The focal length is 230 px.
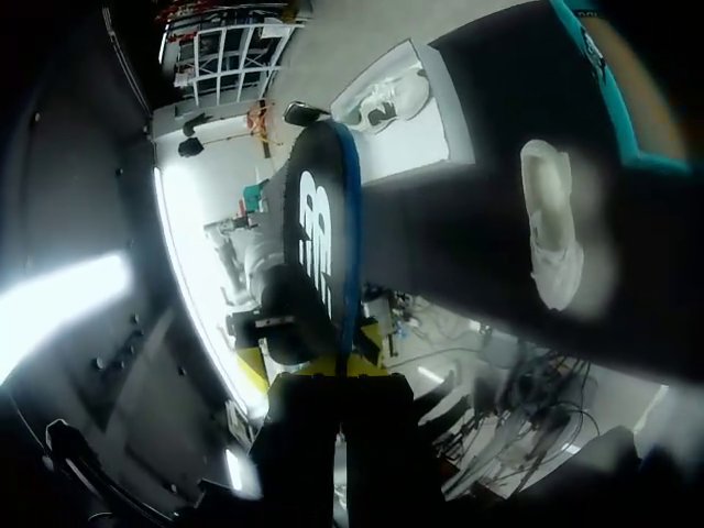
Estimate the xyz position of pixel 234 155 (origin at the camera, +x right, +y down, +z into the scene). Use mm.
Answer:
(-2188, -2217, 3889)

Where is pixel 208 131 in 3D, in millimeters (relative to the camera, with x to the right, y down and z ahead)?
(-2747, -2733, 3513)

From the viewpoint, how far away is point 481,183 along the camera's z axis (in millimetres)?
400

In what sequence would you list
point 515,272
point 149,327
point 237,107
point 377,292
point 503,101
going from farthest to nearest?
1. point 237,107
2. point 149,327
3. point 377,292
4. point 515,272
5. point 503,101

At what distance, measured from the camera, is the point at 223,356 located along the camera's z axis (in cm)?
413.8

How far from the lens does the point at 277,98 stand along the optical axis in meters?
3.23

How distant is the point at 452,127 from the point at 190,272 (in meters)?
4.66

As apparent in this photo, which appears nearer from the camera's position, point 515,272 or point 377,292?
point 515,272

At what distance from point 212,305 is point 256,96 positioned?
445.5 centimetres

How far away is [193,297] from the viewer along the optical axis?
3819 mm

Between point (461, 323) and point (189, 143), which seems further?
point (189, 143)

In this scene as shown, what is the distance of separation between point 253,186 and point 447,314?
257.3 centimetres

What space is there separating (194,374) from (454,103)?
222.65 inches

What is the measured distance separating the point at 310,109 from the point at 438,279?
95.9 centimetres

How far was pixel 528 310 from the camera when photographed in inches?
14.68

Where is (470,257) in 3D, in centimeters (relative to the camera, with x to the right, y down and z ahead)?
(29.5, -2.1, 49.0)

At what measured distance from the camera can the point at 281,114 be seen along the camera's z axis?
3.33m

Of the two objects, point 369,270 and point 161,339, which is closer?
point 369,270

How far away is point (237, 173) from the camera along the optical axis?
13.044 ft

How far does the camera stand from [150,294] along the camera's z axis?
3.35 meters

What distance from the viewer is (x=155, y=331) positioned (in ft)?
9.63

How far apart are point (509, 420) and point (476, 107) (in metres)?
1.25

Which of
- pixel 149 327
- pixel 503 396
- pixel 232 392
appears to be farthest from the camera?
pixel 232 392
